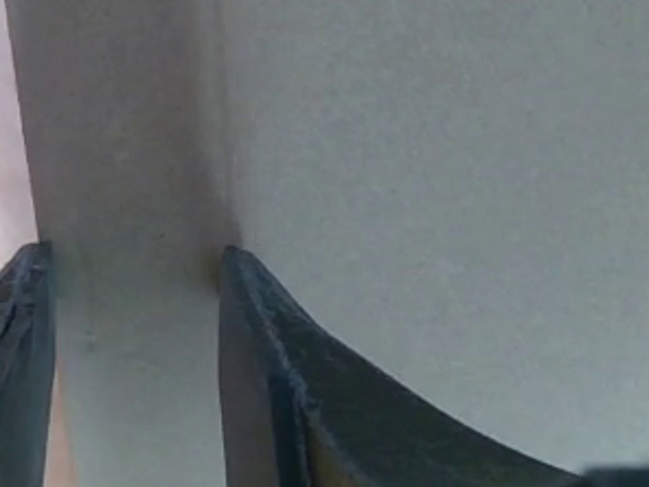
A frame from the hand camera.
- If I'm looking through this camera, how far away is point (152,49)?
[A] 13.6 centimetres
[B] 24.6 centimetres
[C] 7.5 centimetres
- [A] 13.6 centimetres
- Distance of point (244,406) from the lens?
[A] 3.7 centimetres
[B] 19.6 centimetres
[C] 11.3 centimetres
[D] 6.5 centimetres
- [C] 11.3 centimetres
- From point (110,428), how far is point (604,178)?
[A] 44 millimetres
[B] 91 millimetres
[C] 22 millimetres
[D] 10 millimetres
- [B] 91 millimetres
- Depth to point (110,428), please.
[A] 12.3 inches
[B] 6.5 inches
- [B] 6.5 inches
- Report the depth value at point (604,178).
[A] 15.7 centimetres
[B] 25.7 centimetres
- [A] 15.7 centimetres
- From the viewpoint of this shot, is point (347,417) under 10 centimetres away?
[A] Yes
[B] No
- [A] Yes
